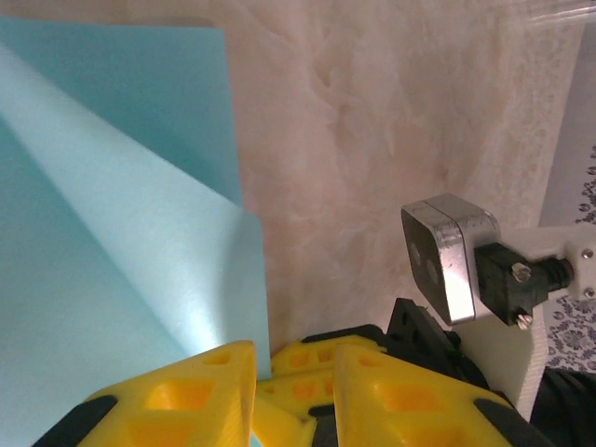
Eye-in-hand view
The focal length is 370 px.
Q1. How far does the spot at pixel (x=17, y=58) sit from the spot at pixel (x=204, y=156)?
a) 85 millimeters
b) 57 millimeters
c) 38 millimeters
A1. b) 57 millimeters

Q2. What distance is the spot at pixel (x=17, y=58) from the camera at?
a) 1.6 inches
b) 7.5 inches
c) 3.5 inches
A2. c) 3.5 inches

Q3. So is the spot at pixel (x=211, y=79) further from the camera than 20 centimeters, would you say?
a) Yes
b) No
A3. b) No

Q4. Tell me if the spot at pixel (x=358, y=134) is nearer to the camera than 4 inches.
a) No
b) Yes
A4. a) No

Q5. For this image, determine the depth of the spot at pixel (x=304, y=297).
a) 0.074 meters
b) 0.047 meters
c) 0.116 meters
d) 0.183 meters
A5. d) 0.183 meters

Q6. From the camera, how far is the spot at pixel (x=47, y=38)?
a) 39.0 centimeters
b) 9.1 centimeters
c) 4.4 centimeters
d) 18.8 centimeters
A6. b) 9.1 centimeters

